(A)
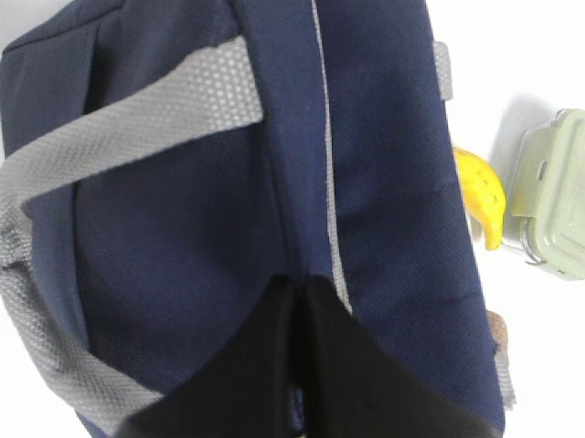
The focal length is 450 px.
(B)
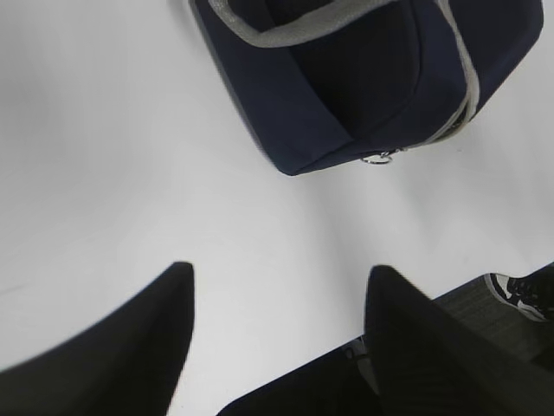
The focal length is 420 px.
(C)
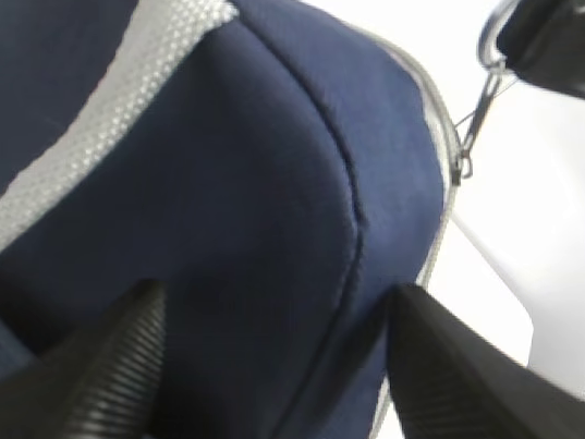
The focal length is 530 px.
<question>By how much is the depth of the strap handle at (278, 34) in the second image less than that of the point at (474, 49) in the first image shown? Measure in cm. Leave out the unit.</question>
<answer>15.0</answer>
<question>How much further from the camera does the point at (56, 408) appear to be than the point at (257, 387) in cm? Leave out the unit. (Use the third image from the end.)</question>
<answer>22.5</answer>
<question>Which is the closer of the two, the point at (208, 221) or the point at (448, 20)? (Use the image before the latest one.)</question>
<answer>point at (448, 20)</answer>
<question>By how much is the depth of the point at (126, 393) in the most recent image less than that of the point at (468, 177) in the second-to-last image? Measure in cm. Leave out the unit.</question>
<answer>36.7</answer>
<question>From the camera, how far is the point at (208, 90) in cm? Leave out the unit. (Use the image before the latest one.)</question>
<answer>39.0</answer>
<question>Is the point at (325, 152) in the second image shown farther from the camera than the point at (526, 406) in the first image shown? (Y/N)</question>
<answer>N</answer>
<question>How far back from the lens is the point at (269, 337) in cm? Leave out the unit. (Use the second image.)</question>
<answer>39.1</answer>
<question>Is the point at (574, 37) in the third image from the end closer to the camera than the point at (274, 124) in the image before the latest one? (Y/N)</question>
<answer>N</answer>
